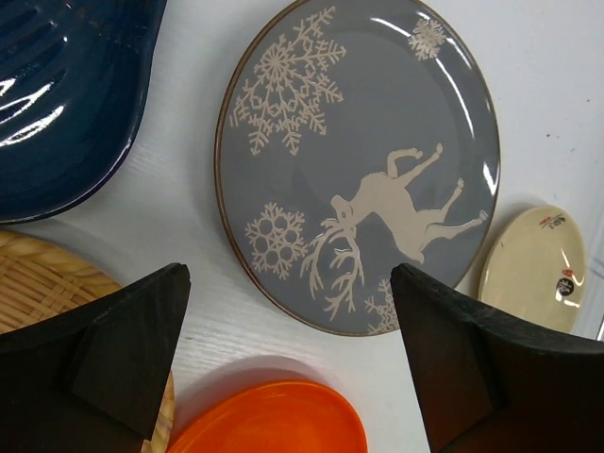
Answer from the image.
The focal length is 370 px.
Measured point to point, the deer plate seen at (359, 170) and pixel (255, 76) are 3.4 inches apart.
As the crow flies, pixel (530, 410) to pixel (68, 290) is 7.0 inches.
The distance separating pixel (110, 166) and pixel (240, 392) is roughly 5.4 inches.
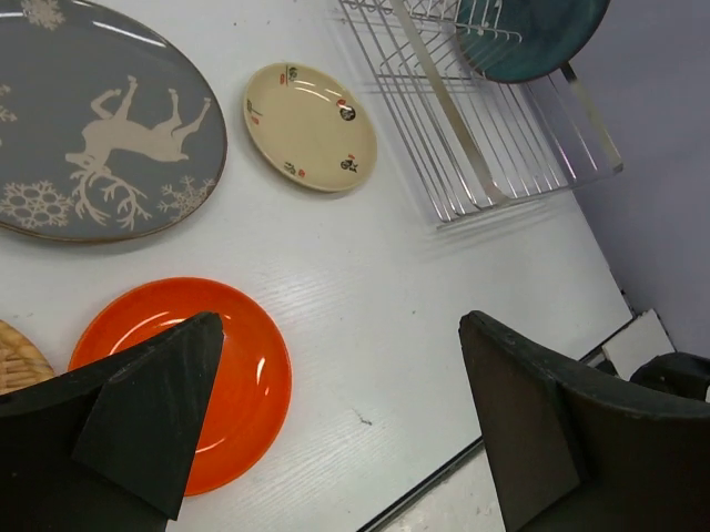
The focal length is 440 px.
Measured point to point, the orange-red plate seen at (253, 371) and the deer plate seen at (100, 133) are 8.7 inches apart.
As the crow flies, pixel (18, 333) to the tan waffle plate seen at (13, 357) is 0.6 inches.
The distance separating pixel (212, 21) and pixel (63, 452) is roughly 18.7 inches.
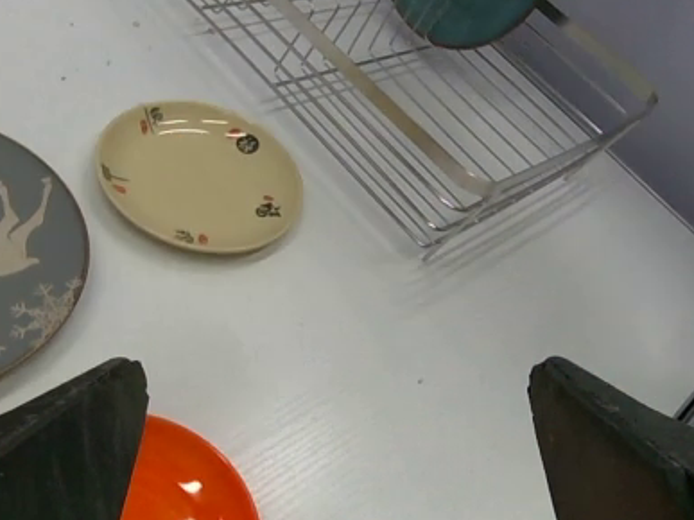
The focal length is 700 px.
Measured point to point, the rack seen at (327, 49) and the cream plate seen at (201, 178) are 5.2 inches apart.
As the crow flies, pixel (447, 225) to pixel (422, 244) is 1.2 inches.
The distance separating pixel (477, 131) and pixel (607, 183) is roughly 6.2 inches.
